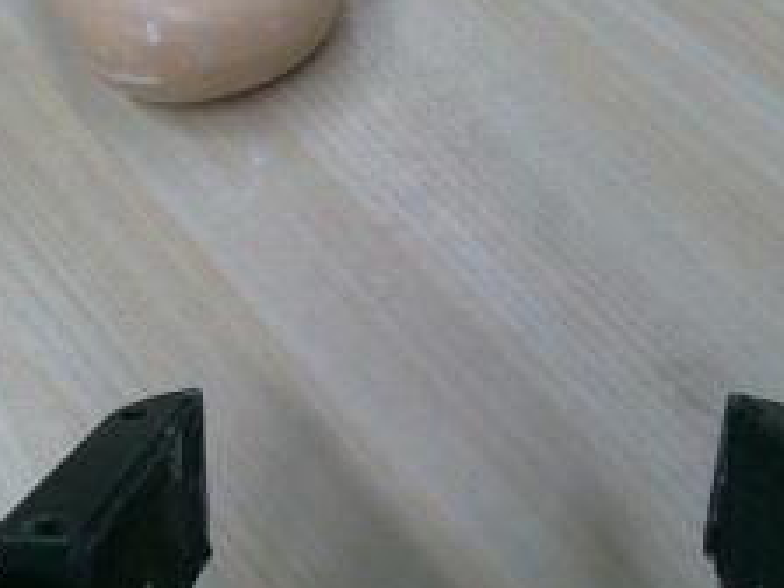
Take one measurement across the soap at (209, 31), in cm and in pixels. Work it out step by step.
Real span ≈ 4.5 cm
Edge pixels: (68, 31), (327, 31)
Apparent span = 327 − 68 = 259 px
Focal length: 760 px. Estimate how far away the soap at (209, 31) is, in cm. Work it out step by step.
Depth = focal length × real span ÷ apparent span = 760 × 4.5 ÷ 259 = 13.2 cm
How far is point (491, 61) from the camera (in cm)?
14.6
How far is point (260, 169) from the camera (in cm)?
14.3
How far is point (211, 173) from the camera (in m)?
0.143
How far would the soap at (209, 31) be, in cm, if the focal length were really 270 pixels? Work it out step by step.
Depth = focal length × real span ÷ apparent span = 270 × 4.5 ÷ 259 = 4.7 cm
